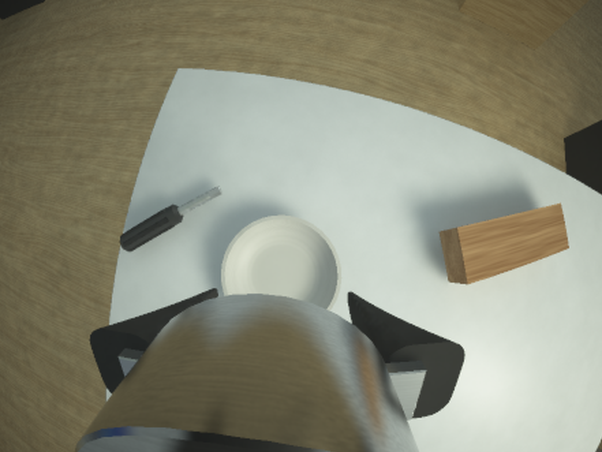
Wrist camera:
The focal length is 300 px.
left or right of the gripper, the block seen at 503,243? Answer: right
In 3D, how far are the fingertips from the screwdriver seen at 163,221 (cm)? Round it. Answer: 13 centimeters
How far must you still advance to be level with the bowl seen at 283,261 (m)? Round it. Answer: 0.08 meters
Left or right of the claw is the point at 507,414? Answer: right
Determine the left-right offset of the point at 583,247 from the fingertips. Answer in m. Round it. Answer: right: 0.35 meters
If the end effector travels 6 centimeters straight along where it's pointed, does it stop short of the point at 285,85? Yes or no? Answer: yes
